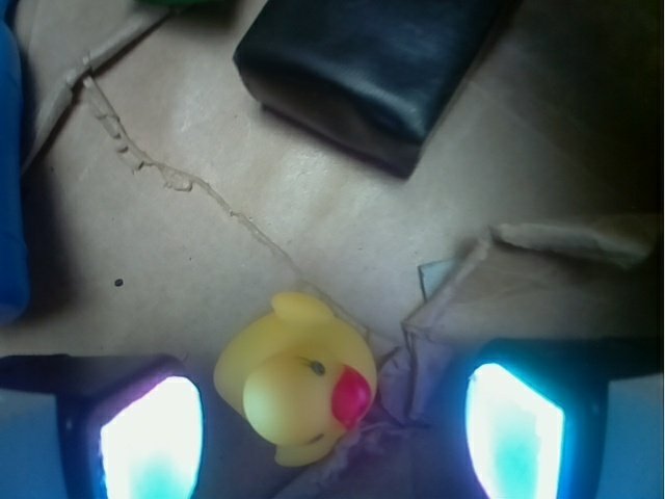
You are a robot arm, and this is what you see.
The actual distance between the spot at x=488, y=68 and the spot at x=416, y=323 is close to 3in.
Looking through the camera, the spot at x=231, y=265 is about 3in away.
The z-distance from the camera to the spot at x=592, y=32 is 3in.
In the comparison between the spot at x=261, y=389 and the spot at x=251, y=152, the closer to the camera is the spot at x=261, y=389.
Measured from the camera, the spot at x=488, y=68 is 3in away.
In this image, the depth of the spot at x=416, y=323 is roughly 3in.
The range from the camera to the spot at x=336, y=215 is 3in.
